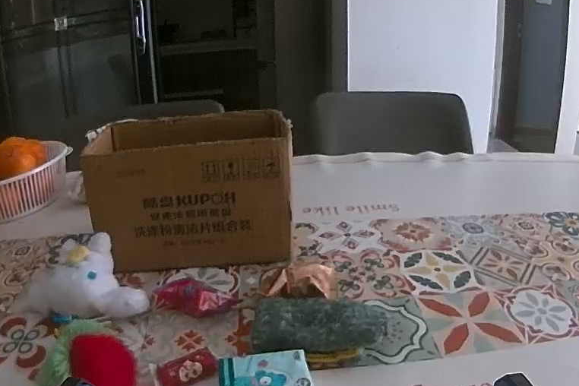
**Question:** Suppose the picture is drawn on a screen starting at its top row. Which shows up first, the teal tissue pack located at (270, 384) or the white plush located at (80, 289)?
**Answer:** the white plush

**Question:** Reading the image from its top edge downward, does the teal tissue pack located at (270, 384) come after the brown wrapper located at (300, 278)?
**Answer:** yes

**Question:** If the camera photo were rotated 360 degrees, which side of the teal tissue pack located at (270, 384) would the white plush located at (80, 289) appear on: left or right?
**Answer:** left

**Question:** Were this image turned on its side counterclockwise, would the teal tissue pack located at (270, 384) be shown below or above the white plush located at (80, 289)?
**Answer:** above

